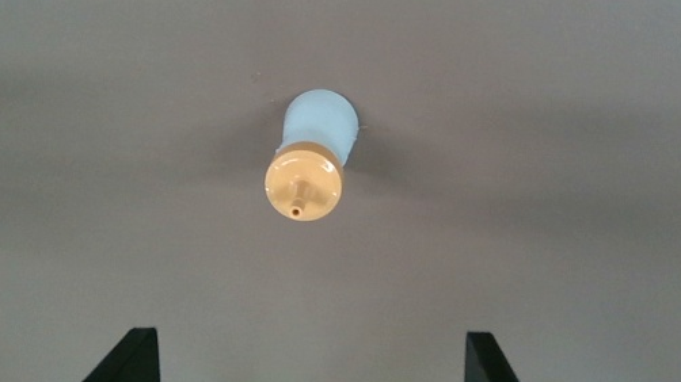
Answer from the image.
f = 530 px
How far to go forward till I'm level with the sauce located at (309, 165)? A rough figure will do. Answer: 20cm
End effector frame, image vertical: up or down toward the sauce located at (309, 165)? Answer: Up
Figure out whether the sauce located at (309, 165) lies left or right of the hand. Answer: Left
